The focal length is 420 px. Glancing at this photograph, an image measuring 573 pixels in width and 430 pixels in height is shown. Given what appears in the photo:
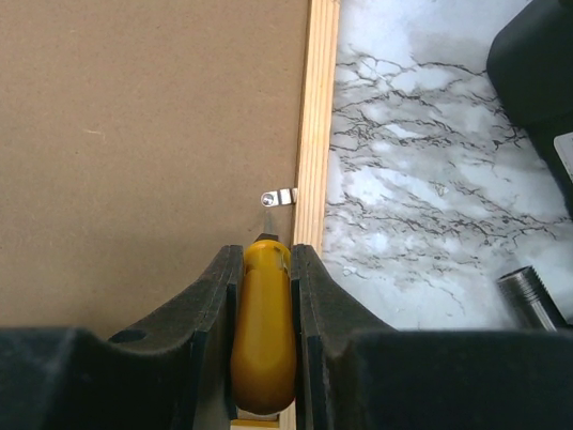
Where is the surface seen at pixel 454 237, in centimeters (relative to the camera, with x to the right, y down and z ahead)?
(9.4, 1.3, 23.4)

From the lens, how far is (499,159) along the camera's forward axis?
23.6 cm

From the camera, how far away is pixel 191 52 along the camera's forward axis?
0.23 meters

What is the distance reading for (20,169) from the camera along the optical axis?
0.734 feet

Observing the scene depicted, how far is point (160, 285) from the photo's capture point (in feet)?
0.74

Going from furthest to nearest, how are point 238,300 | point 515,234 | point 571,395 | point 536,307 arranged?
point 515,234 → point 536,307 → point 238,300 → point 571,395

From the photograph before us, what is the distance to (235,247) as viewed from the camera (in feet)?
0.46

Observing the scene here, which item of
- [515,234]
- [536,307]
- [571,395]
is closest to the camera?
[571,395]

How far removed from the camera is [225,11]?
0.23 m

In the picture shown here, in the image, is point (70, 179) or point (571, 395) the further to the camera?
point (70, 179)

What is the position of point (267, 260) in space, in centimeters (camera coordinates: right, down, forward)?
(-0.6, 1.4, 13.3)

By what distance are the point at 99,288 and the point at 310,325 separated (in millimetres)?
178

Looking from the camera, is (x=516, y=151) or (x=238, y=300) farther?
(x=516, y=151)

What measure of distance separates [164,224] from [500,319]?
193 millimetres

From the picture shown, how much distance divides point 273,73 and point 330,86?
1.33 inches

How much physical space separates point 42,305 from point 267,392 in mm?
179

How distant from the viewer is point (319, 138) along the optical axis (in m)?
0.22

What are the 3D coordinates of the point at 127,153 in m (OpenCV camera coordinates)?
(-0.086, -0.033, 0.227)

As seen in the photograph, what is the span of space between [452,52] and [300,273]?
0.19 metres

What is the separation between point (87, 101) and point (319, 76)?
0.417 feet

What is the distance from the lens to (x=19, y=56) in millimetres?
225

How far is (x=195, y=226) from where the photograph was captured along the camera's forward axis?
22.7 cm
